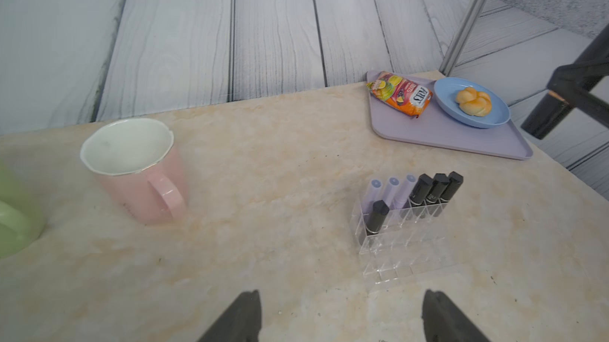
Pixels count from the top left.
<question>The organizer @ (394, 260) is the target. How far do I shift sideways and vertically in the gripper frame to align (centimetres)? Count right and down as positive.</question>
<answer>+8.3, +18.7</answer>
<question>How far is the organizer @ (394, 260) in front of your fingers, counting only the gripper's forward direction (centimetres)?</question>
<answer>18.5</answer>
